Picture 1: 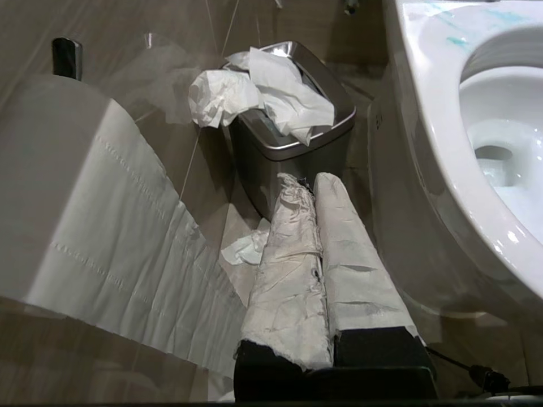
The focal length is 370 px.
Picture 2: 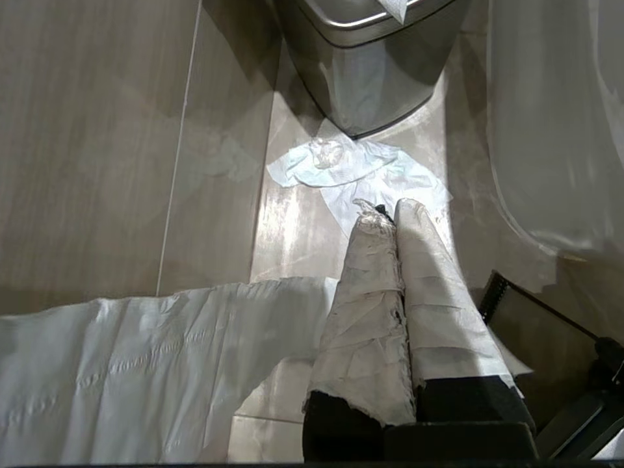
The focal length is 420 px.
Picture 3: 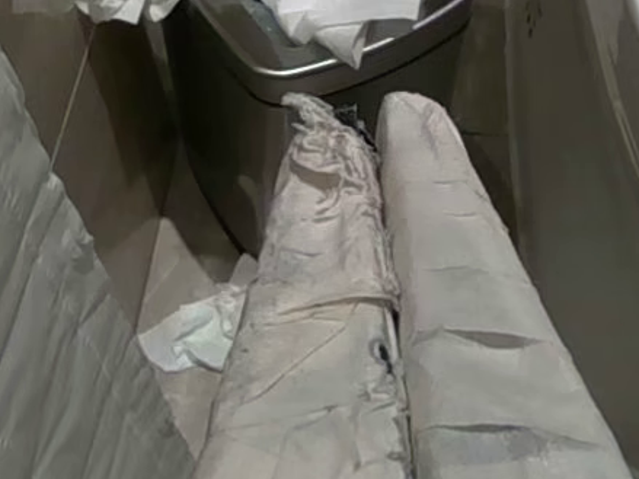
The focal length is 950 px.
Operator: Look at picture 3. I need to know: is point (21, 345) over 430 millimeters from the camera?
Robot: No
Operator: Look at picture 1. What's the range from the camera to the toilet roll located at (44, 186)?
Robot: 156 millimeters
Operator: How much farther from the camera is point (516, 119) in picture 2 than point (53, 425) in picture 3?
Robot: 206 millimeters
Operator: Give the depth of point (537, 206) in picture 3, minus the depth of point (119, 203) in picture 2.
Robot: 544 millimeters
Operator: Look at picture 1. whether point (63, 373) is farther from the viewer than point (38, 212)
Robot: Yes
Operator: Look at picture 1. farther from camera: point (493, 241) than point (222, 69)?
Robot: No
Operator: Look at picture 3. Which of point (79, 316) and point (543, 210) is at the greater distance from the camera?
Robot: Point (543, 210)
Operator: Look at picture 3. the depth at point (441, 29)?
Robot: 611 millimeters
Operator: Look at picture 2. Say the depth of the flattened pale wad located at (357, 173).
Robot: 637 millimeters
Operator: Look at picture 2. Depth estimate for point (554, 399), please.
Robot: 578 millimeters
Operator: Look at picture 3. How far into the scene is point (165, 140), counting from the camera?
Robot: 873 millimeters
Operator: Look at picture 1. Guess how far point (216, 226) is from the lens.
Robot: 774 millimeters
